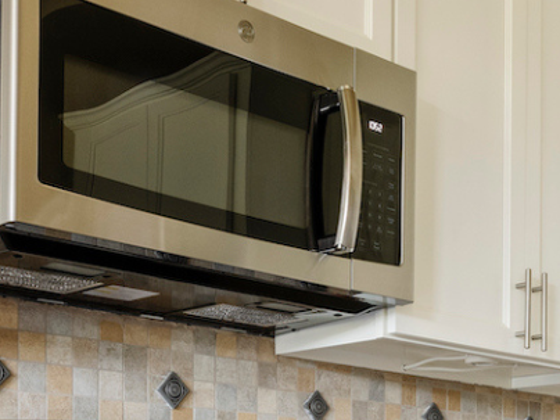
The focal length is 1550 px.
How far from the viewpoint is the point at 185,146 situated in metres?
1.91

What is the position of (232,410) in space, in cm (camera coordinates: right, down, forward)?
(-7, 31, 241)

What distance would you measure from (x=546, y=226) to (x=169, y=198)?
836mm

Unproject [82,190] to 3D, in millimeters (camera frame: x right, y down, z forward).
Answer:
(-225, -22, 1787)

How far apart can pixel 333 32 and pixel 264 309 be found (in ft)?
1.35

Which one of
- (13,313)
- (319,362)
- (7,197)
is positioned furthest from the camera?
(319,362)

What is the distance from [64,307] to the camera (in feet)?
7.22

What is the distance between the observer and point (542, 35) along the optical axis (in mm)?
2564

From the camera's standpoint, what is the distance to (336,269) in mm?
2095

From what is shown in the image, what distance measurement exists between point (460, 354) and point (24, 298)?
2.24ft

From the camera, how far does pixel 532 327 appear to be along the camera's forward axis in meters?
2.43

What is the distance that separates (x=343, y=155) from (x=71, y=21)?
1.58 ft

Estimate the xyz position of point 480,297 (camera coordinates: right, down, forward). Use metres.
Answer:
(0.31, 0.13, 2.36)

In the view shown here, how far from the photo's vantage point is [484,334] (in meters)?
2.35

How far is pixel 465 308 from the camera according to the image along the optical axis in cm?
233

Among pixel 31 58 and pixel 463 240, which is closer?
pixel 31 58

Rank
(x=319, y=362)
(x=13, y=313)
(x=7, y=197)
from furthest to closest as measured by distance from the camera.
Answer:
(x=319, y=362) → (x=13, y=313) → (x=7, y=197)

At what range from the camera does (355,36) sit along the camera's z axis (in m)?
2.22

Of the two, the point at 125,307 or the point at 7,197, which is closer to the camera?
the point at 7,197

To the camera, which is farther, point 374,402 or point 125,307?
point 374,402

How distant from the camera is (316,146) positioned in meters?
2.10

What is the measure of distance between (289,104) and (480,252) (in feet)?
1.53

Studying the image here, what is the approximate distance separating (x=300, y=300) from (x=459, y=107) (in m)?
0.43
